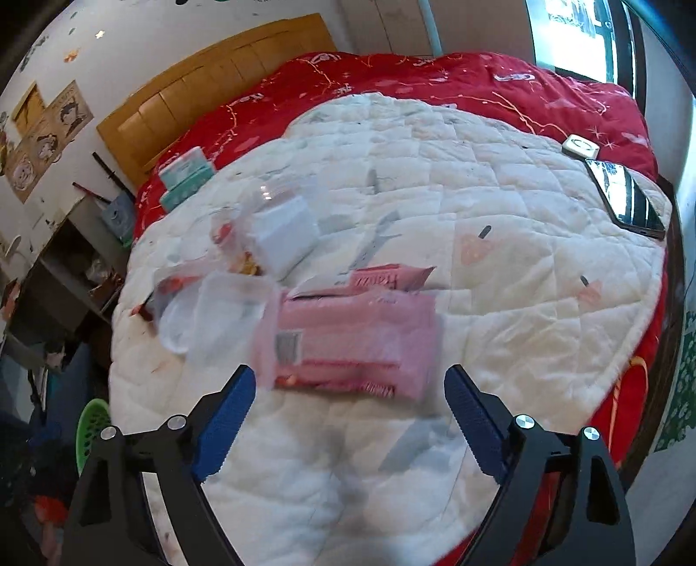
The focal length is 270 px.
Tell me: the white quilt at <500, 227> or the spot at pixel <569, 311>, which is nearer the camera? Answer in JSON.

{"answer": "spot at pixel <569, 311>"}

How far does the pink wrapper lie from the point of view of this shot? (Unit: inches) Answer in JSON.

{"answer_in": 5.5}

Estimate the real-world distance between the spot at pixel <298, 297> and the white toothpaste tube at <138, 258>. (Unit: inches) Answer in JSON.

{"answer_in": null}

